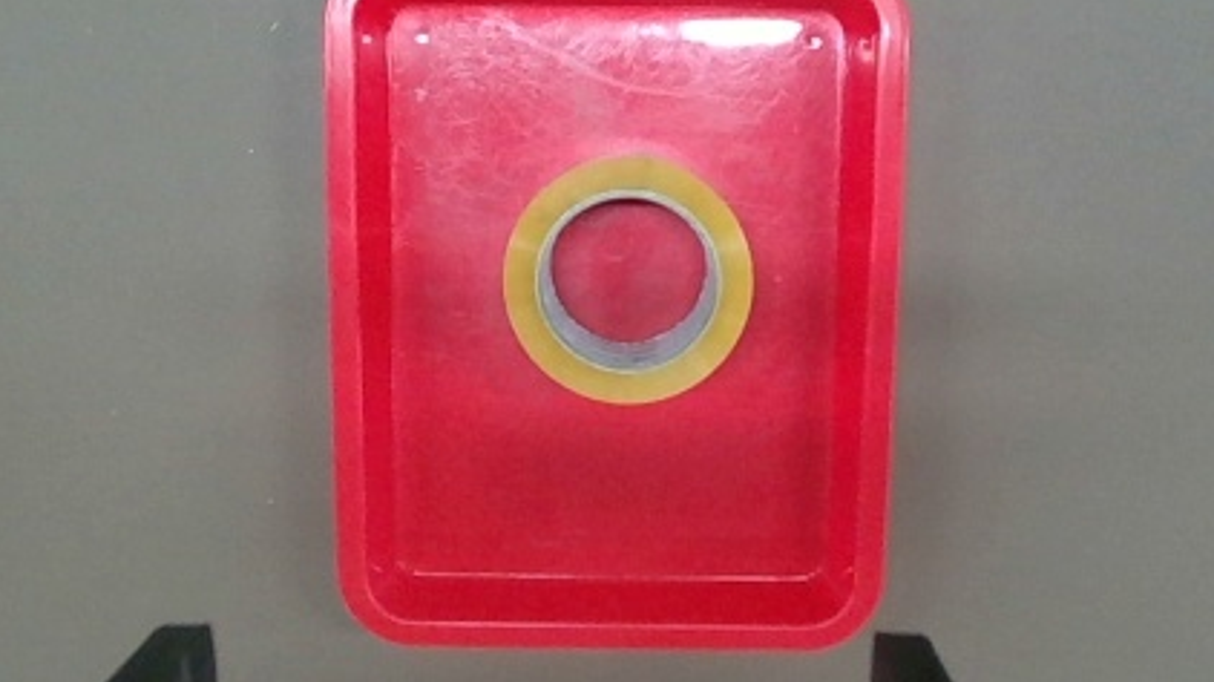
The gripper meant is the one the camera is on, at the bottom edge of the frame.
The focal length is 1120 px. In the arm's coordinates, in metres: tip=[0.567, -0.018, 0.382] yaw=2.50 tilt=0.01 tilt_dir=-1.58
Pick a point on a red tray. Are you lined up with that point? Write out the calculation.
Red tray: at (611, 430)
Going straight down, the gripper lands at: (606, 295)
Error right in the picture ≈ 0.002 m
Error up in the picture ≈ -0.067 m
Picture right, in the arm's axes = (cos(yaw), sin(yaw)) = (cos(2.50), sin(2.50)) = (-0.801, 0.598)
Picture up, in the arm's axes = (-sin(yaw), cos(yaw)) = (-0.598, -0.801)
Move = error right · picture right + error up · picture up = 0.002 · (-0.801, 0.598) + (-0.067) · (-0.598, -0.801) = (0.038, 0.055) m
New position = tip + move = (0.567, -0.018) + (0.038, 0.055) = (0.605, 0.037) m
Length of the move = √(0.038² + 0.055²) = 0.067 m
Lined up (within 0.02 m)? 0.067 ≥ 0.02, so no
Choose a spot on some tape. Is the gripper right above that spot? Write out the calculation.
Tape: at (611, 372)
Going straight down, the gripper lands at: (606, 295)
Error right in the picture ≈ 0.003 m
Error up in the picture ≈ -0.028 m
Picture right, in the arm's axes = (cos(yaw), sin(yaw)) = (cos(2.50), sin(2.50)) = (-0.801, 0.598)
Picture up, in the arm's axes = (-sin(yaw), cos(yaw)) = (-0.598, -0.801)
Move = error right · picture right + error up · picture up = 0.003 · (-0.801, 0.598) + (-0.028) · (-0.598, -0.801) = (0.014, 0.024) m
New position = tip + move = (0.567, -0.018) + (0.014, 0.024) = (0.581, 0.006) m
Length of the move = √(0.014² + 0.024²) = 0.028 m
Lined up (within 0.02 m)? 0.028 ≥ 0.02, so no
